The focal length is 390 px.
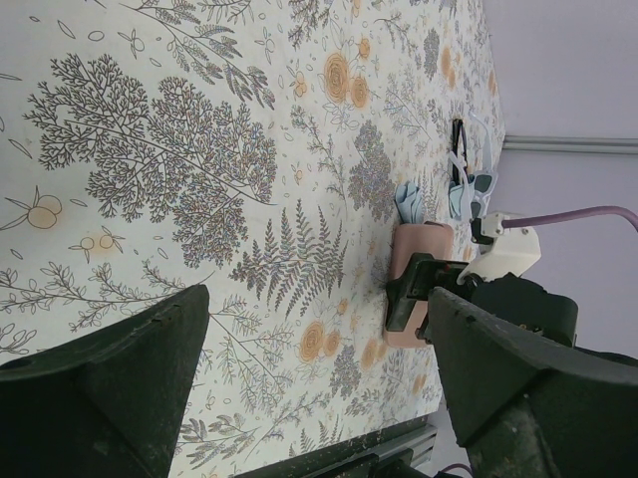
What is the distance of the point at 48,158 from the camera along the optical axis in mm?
164

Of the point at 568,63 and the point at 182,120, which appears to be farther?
the point at 568,63

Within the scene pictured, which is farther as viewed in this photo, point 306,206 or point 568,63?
point 568,63

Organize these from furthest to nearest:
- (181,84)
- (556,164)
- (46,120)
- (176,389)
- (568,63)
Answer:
1. (556,164)
2. (568,63)
3. (181,84)
4. (46,120)
5. (176,389)

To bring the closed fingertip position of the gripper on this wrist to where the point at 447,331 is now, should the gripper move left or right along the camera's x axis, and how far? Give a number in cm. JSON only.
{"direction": "right", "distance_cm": 4.3}

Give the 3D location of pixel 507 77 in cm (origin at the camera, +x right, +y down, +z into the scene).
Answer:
(38.9, -34.4, 79.8)

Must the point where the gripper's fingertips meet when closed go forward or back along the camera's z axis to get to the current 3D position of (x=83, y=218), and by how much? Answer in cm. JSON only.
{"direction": "forward", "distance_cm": 3.0}

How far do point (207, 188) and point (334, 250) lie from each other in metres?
0.166

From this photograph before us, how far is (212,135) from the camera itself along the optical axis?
0.232 meters

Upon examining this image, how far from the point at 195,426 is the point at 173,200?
0.155m

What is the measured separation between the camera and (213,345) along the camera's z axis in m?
0.263

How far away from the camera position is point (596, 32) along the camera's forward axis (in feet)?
2.076

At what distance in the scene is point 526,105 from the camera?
861mm

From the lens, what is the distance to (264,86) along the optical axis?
0.855ft

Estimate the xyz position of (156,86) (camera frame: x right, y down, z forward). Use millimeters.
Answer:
(-84, -80, 197)

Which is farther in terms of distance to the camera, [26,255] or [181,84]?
[181,84]

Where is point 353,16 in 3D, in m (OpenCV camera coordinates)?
(0.028, -0.196, 0.333)

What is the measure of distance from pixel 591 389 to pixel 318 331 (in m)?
0.326

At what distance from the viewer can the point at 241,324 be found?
0.282m

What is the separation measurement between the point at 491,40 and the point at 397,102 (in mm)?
428

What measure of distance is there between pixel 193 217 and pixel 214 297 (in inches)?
2.24

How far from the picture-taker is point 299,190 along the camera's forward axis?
0.313 meters

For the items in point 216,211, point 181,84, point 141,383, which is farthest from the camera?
point 216,211

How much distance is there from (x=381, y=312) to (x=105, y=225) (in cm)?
37.3

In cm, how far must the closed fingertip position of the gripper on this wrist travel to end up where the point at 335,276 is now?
23.6

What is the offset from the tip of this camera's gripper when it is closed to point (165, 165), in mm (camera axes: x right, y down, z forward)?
(-82, -61, 61)

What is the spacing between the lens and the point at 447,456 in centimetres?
88.4
